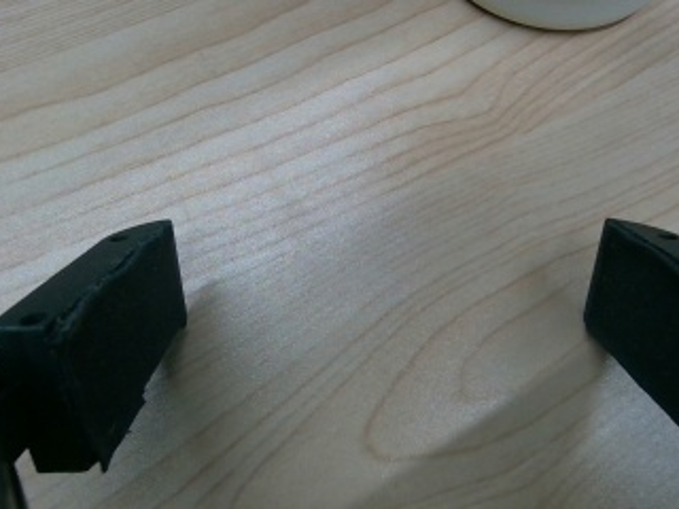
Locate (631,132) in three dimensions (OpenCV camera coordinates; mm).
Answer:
(77, -32, 118)

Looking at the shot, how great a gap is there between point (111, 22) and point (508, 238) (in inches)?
4.94

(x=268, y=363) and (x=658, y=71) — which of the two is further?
(x=658, y=71)

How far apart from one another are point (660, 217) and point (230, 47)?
12.1cm

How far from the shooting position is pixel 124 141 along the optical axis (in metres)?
0.118

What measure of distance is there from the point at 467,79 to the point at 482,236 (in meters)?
0.047

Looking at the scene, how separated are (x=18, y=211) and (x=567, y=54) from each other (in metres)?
0.149

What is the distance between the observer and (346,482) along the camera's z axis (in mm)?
87

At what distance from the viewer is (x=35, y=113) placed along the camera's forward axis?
12.2 centimetres

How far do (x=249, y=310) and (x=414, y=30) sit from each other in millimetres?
92

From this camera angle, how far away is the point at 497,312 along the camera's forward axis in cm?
10.0

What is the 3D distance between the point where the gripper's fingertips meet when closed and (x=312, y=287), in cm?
2.2

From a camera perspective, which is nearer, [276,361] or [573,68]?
[276,361]

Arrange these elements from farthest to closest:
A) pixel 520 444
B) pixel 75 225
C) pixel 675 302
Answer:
pixel 75 225 → pixel 520 444 → pixel 675 302

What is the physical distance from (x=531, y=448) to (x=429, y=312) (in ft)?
0.108

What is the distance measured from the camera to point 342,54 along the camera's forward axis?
128 mm

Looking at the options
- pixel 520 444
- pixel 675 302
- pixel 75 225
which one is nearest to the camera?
pixel 675 302

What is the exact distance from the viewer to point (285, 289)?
4.04 inches

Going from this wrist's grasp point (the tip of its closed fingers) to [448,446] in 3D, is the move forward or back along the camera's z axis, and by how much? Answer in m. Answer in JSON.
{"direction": "back", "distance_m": 0.022}

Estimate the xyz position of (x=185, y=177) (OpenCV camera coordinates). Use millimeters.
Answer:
(-38, -19, 114)

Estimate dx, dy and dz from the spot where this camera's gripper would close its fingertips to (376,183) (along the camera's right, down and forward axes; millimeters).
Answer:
(-4, -19, 1)

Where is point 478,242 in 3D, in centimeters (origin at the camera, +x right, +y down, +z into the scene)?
(3.2, -0.3, 10.6)

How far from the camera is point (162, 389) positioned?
0.095 m

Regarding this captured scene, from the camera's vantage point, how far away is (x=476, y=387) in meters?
0.093

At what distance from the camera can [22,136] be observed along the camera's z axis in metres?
0.119

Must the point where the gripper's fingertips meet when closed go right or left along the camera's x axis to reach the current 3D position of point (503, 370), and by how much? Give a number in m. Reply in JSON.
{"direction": "right", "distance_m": 0.021}

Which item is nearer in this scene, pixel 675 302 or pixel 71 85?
pixel 675 302
